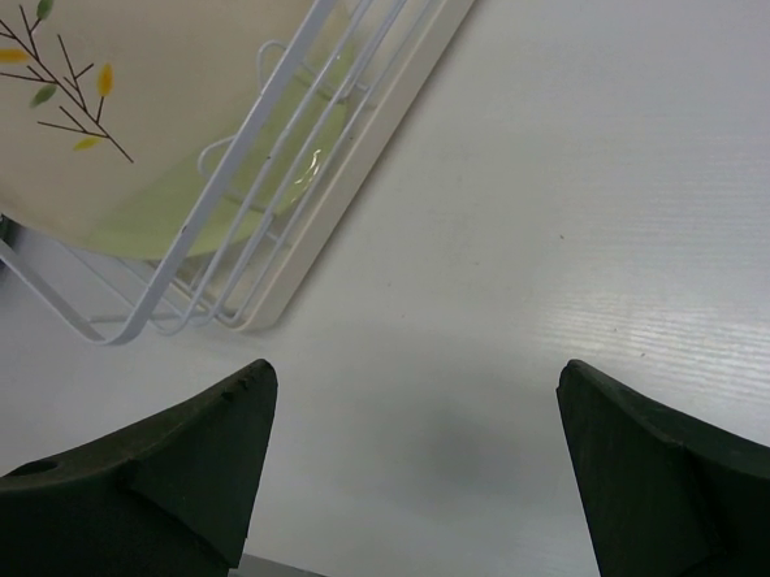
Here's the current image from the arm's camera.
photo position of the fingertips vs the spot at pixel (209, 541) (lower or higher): higher
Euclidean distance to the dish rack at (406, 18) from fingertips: 10.8 in
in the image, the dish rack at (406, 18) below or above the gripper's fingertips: above
